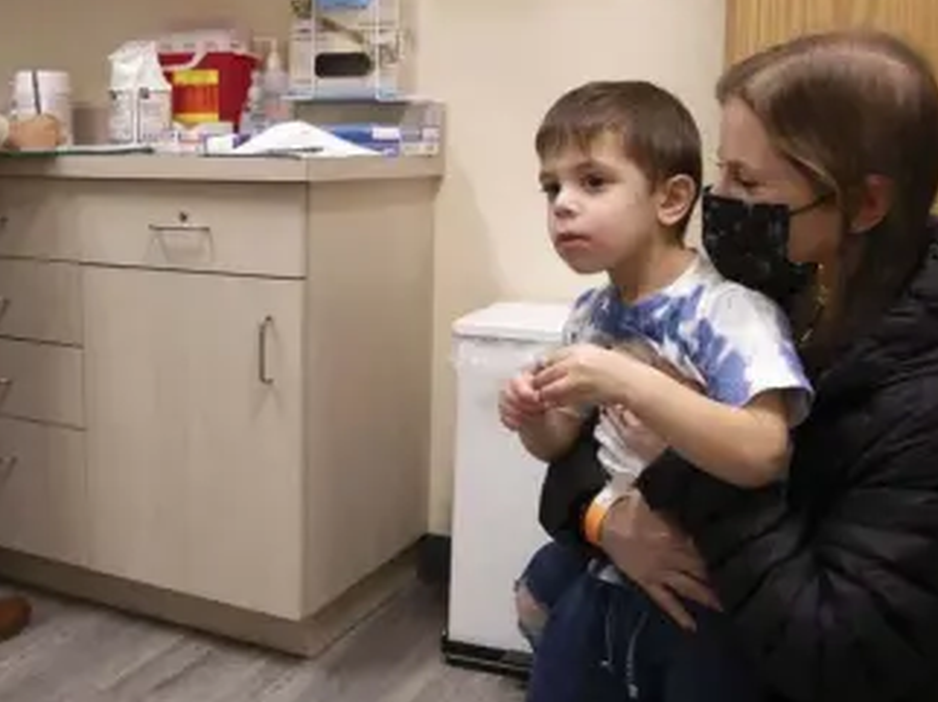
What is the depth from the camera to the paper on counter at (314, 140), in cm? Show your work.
Edges: (232, 149), (377, 152)
Real span parallel to the image plane ≈ 23.2 cm
Span in pixels = sqrt((377 - 232)^2 + (152 - 149)^2) = 145 px
Focal length ≈ 1130 px
Depth = focal length * real span / span in pixels = 1130 * 23.2 / 145 = 180.8 cm
